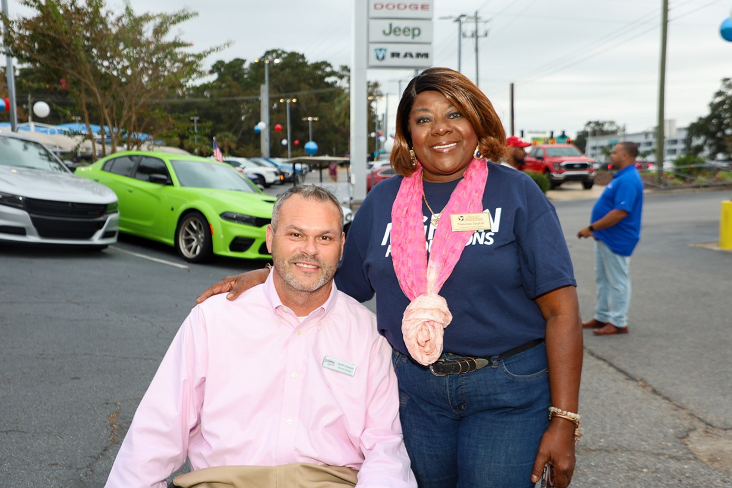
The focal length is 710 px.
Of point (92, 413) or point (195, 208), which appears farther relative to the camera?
point (195, 208)

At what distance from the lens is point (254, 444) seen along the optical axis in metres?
2.28

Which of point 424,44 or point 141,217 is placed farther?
point 424,44

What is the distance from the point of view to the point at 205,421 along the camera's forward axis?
230 centimetres

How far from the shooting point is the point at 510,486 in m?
2.11

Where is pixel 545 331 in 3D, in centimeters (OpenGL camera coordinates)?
(54, -26, -215)

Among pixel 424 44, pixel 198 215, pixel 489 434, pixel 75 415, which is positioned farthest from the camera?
pixel 424 44

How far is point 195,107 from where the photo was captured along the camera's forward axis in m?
76.1

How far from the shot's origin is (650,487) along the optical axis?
3.50 metres

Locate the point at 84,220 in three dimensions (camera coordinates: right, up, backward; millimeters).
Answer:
(-3628, 307, -9174)

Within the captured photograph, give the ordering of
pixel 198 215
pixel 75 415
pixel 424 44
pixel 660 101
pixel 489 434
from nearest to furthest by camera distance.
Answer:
pixel 489 434 → pixel 75 415 → pixel 198 215 → pixel 424 44 → pixel 660 101

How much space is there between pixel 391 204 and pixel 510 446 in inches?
33.6

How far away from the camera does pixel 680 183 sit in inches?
1198

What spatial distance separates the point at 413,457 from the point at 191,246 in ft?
26.4

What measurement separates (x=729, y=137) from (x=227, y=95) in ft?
161

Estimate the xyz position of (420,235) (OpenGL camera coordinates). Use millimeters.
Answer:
(171, 26, -2216)

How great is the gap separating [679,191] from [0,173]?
86.0 ft

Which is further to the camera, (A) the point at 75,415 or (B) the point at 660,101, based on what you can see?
(B) the point at 660,101

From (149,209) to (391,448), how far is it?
9002mm

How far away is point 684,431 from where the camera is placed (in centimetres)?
423

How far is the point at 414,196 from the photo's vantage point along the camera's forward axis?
7.61 ft

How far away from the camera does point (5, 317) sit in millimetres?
6203

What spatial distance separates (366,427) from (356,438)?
5 cm
